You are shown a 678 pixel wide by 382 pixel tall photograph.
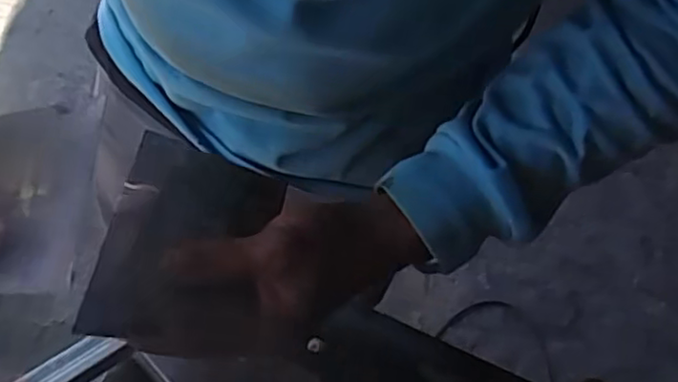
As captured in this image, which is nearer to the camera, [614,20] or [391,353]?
[614,20]

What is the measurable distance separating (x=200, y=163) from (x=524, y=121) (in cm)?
19.0

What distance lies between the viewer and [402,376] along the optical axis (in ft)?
1.50

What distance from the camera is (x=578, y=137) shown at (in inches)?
14.23

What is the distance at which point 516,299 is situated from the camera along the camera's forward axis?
129.2 cm

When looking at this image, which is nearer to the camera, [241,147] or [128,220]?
[128,220]

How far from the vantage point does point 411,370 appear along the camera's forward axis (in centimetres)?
46.1

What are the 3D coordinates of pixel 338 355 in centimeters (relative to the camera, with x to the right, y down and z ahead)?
(0.0, 11.5, 45.8)

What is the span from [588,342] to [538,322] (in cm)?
20.9

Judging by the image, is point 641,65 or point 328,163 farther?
point 328,163

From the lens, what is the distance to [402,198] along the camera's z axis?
14.69 inches

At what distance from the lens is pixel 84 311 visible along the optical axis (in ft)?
1.11

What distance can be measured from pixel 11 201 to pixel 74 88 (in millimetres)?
1258

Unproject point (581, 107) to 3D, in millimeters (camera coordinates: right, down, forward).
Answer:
(133, -46, 361)

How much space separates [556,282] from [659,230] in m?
0.29

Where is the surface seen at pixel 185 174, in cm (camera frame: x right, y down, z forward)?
(-9.0, -1.0, 38.7)

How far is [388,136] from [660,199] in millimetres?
1191

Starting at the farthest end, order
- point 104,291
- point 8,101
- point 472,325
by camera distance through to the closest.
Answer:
point 8,101 > point 472,325 > point 104,291

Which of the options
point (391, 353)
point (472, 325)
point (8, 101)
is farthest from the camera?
point (8, 101)

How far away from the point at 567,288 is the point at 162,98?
99.1 cm

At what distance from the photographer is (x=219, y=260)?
0.35 meters

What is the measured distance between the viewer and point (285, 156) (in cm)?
51.6

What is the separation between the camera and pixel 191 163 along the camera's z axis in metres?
0.39
